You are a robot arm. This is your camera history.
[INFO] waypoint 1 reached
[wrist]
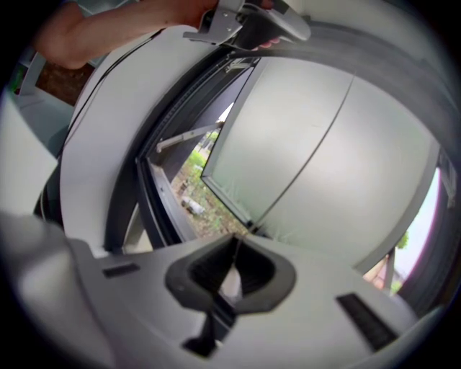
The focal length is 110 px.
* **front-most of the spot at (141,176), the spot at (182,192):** The spot at (141,176).
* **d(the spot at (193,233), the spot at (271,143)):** 392 mm.
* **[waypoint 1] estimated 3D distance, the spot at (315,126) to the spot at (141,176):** 564 mm.
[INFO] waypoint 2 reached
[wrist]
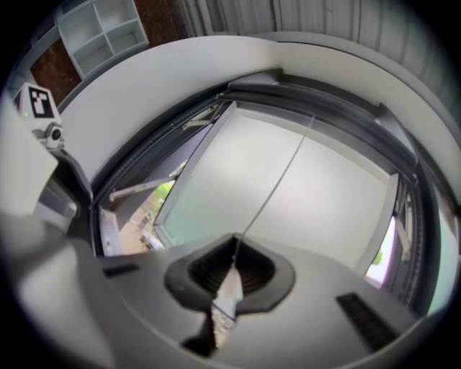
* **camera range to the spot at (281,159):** 370 mm.
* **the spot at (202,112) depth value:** 403 mm.
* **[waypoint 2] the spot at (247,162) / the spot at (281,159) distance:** 130 mm.
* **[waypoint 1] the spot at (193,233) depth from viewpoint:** 240 mm.
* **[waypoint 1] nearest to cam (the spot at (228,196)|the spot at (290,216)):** The spot at (290,216).
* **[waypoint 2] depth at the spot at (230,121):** 510 mm.
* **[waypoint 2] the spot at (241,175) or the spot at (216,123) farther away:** The spot at (216,123).
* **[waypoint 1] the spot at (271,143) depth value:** 384 mm.
